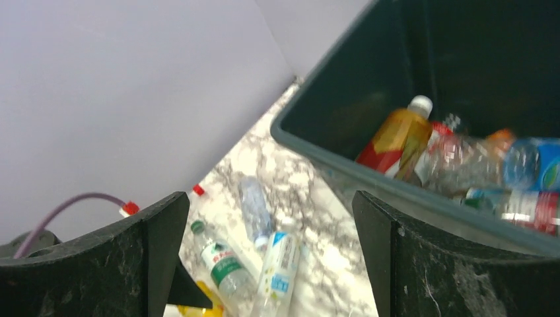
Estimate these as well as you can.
Centring the bin at (467, 53) horizontally in the photo means moving it to the left.
Direction to move the gripper sideways, away from the bottle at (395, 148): left.
In image terms, the vertical direction the bin at (467, 53) must move to reach the bottle is down.
